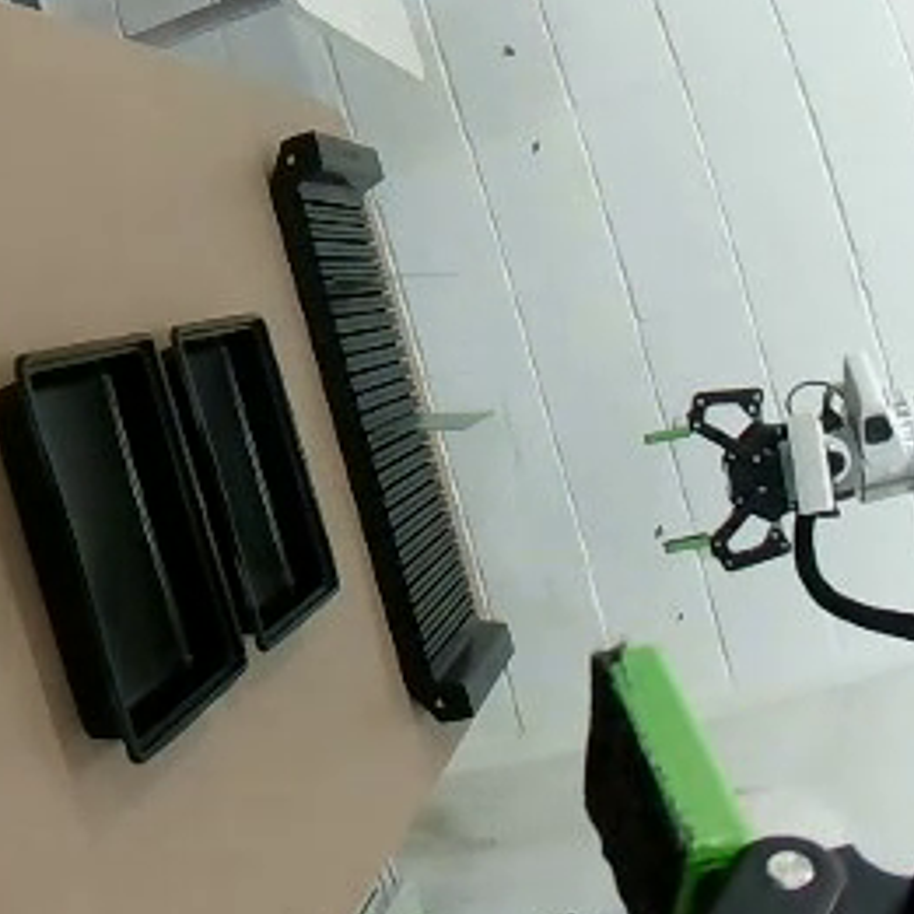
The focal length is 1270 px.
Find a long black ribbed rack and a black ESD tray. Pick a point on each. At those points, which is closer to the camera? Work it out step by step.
Long black ribbed rack: pixel (449, 649), depth ~ 100.8 cm
Black ESD tray: pixel (85, 421), depth ~ 63.6 cm
Compare the depths: 63.6 < 100.8
Closer: black ESD tray
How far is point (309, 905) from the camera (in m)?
0.70
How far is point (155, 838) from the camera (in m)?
0.58
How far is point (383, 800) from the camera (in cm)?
85.2
